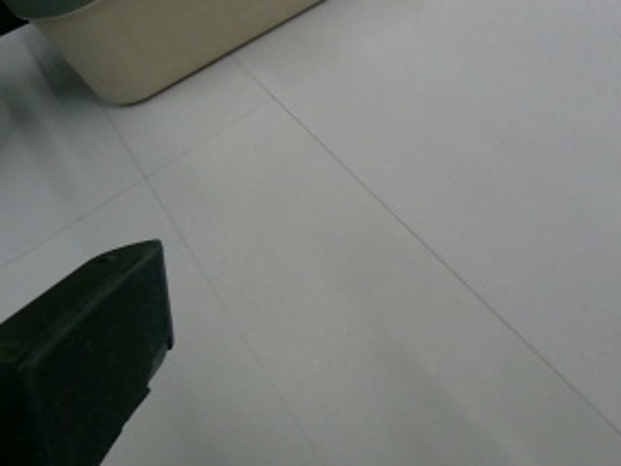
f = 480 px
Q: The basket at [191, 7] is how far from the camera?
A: ~296 mm
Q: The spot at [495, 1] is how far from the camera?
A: ~303 mm
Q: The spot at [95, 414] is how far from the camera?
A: ~70 mm
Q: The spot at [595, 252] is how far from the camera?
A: ~196 mm
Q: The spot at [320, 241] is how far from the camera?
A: ~236 mm
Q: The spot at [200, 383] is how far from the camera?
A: ~213 mm
